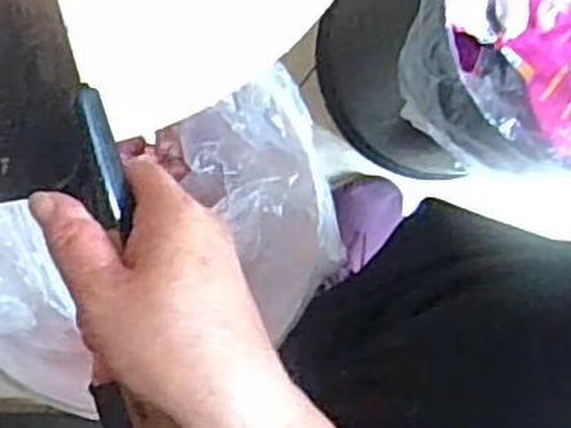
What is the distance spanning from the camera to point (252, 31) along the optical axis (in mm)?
478

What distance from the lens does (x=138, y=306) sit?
0.298 m

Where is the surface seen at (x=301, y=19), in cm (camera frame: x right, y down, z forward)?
(0.8, -10.7, 47.5)

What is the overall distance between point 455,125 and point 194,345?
33.8 cm

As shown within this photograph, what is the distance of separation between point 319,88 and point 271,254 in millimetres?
265

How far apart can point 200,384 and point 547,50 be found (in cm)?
41.5

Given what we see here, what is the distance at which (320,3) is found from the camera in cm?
47.4

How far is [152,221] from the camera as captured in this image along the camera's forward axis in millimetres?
317

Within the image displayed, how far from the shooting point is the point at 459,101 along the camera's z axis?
1.834ft

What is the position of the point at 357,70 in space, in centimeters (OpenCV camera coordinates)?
(5.8, -11.9, 71.8)

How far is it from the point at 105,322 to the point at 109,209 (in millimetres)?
48

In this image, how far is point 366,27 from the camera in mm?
700

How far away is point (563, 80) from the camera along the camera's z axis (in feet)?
1.997

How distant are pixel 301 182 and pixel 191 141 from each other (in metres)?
0.074

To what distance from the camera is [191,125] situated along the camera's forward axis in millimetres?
541

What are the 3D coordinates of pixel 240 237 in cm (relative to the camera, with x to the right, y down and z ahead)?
(-3.0, 1.5, 55.9)

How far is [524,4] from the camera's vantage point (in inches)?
23.54

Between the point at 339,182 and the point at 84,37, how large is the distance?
13.20 inches
